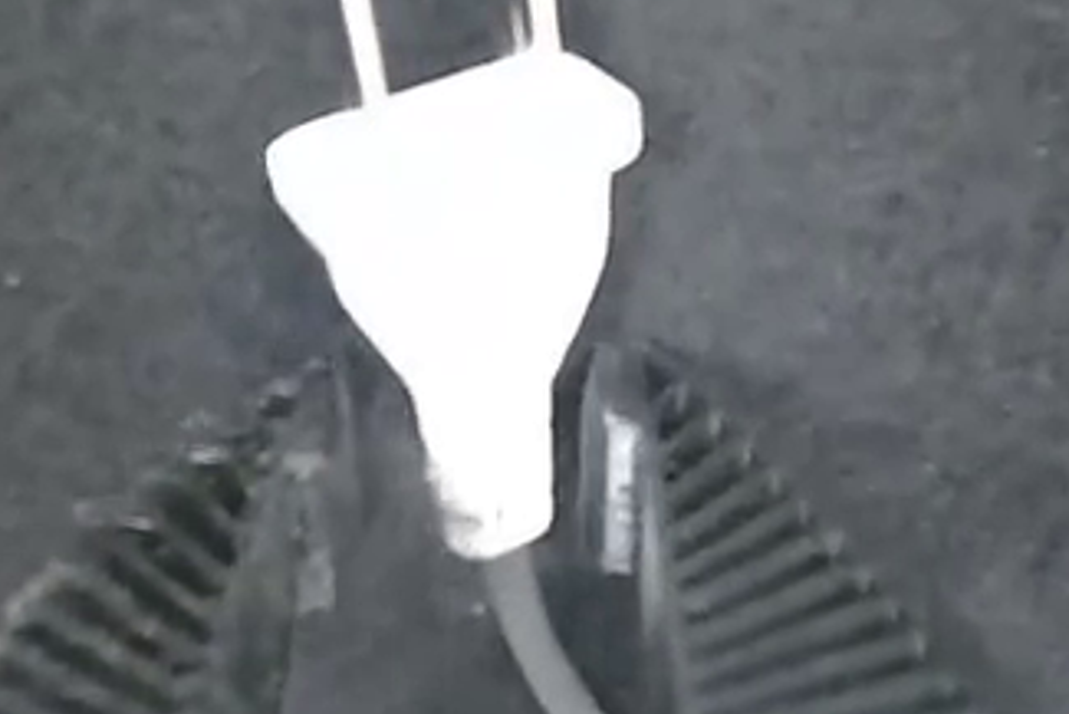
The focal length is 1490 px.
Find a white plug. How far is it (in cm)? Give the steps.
Pixel: (452, 195)
Edges: (337, 290), (638, 142)
Apparent size = sqrt((638 - 337)^2 + (290 - 142)^2) = 335 px
Real size ≈ 2.5 cm
Distance from the camera = focal length * real size / apparent size = 1490 * 2.5 / 335 = 11.1 cm
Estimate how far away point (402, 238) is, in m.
0.108
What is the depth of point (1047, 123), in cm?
11.4
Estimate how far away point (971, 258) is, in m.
0.118
